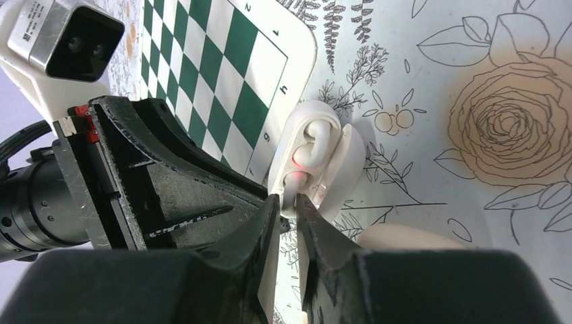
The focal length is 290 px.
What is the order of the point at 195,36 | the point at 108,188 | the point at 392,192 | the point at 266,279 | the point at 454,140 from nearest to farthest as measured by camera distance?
the point at 266,279 < the point at 454,140 < the point at 392,192 < the point at 108,188 < the point at 195,36

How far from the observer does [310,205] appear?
126 mm

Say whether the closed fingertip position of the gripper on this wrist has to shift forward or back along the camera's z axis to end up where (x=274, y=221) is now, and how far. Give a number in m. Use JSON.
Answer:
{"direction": "back", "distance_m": 0.031}

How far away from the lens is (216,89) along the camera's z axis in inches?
9.90

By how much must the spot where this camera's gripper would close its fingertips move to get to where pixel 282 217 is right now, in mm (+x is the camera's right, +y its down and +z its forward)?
(-3, 12, 18)

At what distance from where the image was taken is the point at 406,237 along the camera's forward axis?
0.124 meters

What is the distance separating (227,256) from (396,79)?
0.100 meters

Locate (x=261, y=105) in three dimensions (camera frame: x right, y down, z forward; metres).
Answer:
(-0.019, -0.041, 0.203)

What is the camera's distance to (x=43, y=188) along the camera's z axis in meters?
0.163

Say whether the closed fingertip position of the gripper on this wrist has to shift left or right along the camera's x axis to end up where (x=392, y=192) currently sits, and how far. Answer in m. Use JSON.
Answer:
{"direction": "right", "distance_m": 0.049}

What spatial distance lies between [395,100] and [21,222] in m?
0.210

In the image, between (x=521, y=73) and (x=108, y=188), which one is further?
(x=108, y=188)

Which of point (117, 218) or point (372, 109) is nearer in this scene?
point (372, 109)

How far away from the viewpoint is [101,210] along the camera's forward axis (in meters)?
0.153

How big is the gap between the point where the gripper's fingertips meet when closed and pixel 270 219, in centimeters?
4.0

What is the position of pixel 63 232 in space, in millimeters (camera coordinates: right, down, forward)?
(-132, 39, 168)

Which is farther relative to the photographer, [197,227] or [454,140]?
[197,227]

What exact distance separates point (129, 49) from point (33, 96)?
0.384 meters

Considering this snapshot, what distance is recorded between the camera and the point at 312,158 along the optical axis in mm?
142

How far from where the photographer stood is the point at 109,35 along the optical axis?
6.84 inches

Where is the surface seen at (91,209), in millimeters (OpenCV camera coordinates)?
(-103, 23, 150)

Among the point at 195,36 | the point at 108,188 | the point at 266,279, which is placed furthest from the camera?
the point at 195,36

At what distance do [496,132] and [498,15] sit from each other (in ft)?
0.125

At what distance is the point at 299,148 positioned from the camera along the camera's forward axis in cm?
14.5

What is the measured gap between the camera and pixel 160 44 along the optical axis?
13.76 inches
